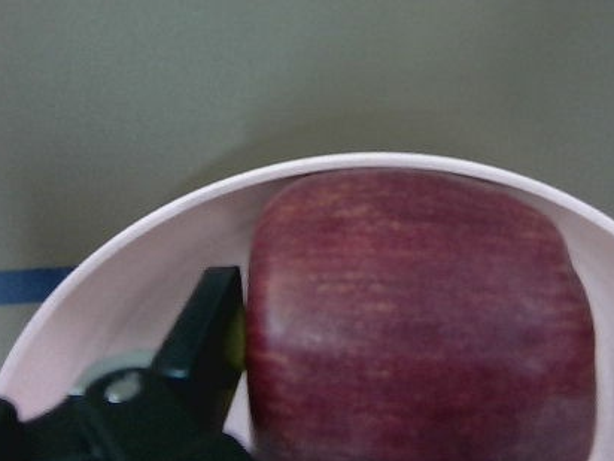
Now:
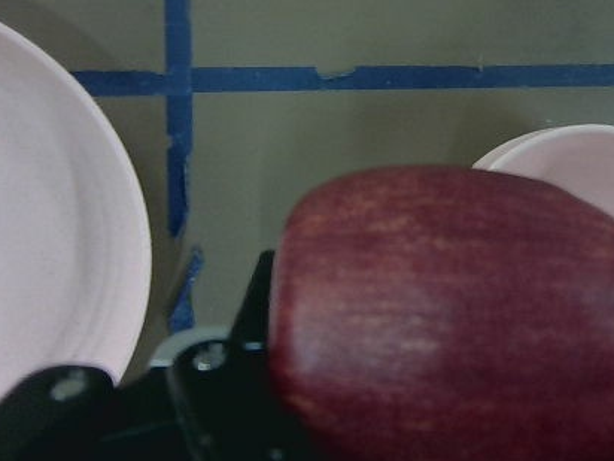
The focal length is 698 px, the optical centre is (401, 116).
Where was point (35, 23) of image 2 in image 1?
[563, 166]
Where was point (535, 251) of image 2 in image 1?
moved
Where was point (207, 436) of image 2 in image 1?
on the gripper
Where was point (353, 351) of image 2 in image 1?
moved
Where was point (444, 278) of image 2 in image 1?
moved
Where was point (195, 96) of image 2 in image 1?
out of view
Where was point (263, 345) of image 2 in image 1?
on the gripper
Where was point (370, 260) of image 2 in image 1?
moved
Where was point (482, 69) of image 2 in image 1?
out of view
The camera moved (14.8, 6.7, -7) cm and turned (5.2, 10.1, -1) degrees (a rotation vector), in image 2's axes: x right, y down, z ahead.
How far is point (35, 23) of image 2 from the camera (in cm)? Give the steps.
Same point in image 1: (563, 166)
Lens distortion: small
Corrected for the turn = (563, 166) rotated by (-5.2, -10.1, 1) degrees = (437, 230)
Disparity in x = 437 - 35 = 402 px
Pixels from centre = 437 - 401 = 36 px
Depth = (focal length * move right - pixels from centre * move ahead) / disparity = (698 * 14.8 - 36 * (-7)) / 402 = (10330.4 - (-252)) / 402 = 10582.4 / 402 = 26.3 cm
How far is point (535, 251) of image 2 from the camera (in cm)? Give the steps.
Same point in image 1: it moved, so can't triangulate
Estimated depth ~ 12.5 cm
